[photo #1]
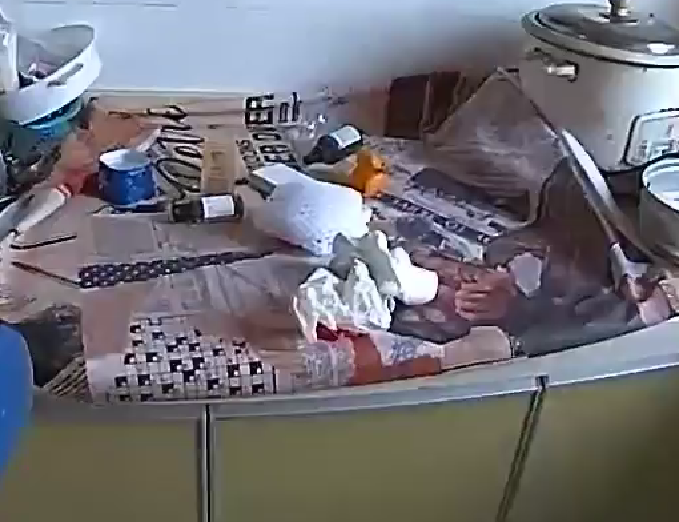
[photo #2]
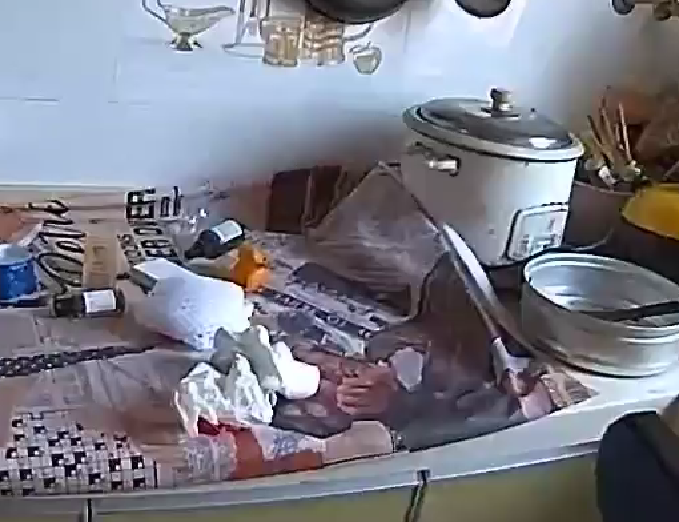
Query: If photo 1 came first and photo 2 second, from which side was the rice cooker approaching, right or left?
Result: Right.
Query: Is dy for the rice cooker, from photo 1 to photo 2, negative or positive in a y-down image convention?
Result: Positive.
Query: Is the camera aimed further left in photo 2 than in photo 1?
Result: No.
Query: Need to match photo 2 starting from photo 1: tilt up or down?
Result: Up.
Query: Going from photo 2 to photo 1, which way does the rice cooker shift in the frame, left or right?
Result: Right.
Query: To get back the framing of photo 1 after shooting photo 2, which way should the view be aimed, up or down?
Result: Down.
